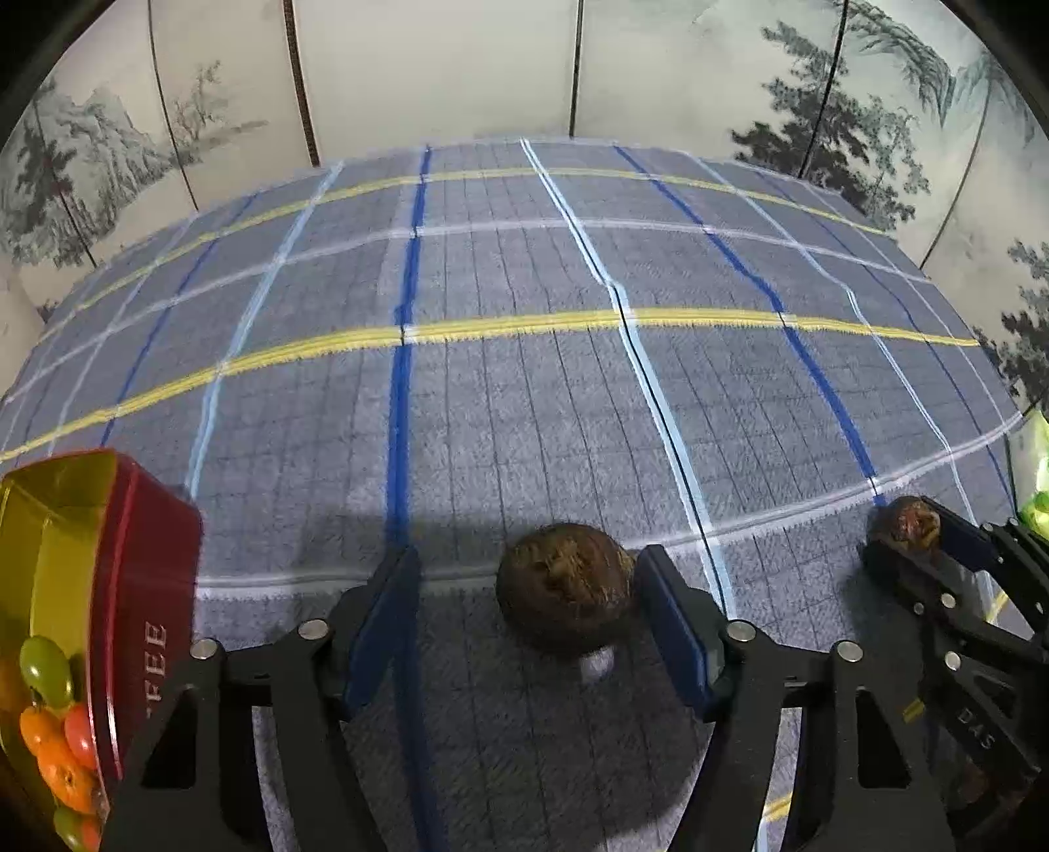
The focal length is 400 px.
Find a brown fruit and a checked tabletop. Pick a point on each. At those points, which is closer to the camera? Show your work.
Brown fruit: at (563, 593), depth ~ 9.6 cm
Checked tabletop: at (524, 392), depth ~ 15.9 cm
Depths: 9.6 < 15.9
Closer: brown fruit
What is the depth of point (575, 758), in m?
0.090
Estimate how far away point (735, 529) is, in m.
0.130
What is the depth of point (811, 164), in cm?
52.6
